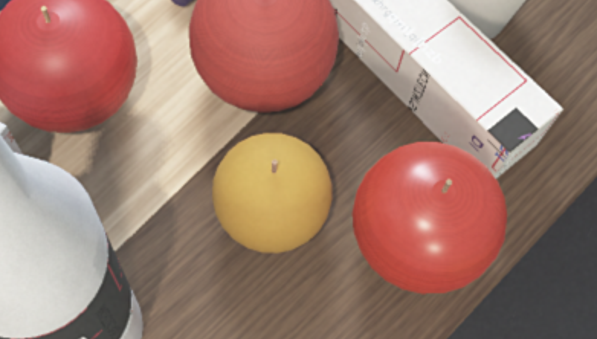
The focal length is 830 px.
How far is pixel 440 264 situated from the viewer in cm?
37.5

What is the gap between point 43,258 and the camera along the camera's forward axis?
0.846 feet

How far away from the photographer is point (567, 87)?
0.48m

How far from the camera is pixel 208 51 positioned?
0.41 m

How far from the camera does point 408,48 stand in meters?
0.43

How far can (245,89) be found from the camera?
414 millimetres
